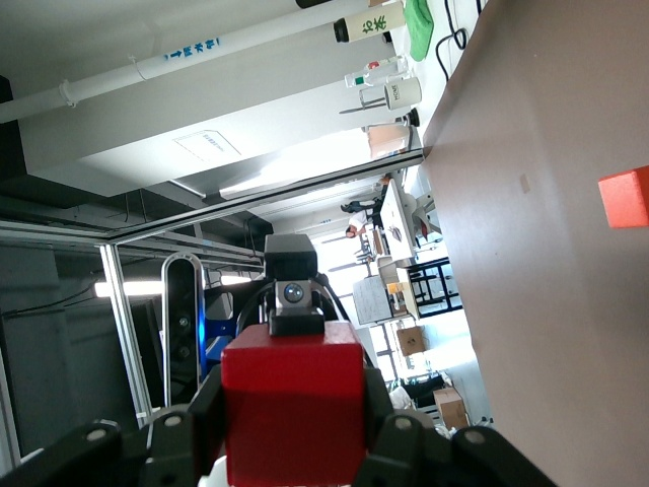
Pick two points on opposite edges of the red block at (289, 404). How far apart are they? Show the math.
Real span: about 4.7 cm
Edge pixels: (226, 407), (362, 401)
Span in pixels = sqrt((362 - 226)^2 + (407 - 401)^2) = 136 px
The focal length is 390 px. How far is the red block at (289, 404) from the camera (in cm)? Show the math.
Depth = focal length * real span / span in pixels = 390 * 4.7 / 136 = 13.5 cm
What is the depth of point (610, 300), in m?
0.473
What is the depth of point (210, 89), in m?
2.659
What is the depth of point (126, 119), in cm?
275.0
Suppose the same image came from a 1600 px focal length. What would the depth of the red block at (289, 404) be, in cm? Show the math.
Depth = focal length * real span / span in pixels = 1600 * 4.7 / 136 = 55.3 cm
